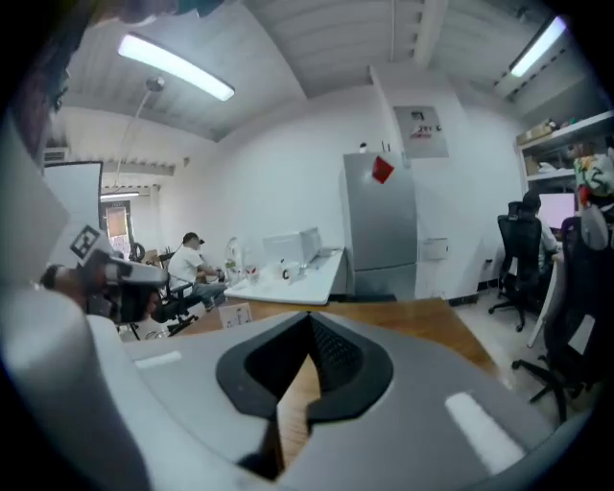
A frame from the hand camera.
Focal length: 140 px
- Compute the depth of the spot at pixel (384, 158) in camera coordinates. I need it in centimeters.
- 89.1 centimeters
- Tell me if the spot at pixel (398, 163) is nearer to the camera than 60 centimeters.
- nope
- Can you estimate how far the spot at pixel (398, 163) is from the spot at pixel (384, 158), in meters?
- 0.116 meters
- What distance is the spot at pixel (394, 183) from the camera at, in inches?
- 35.9 inches
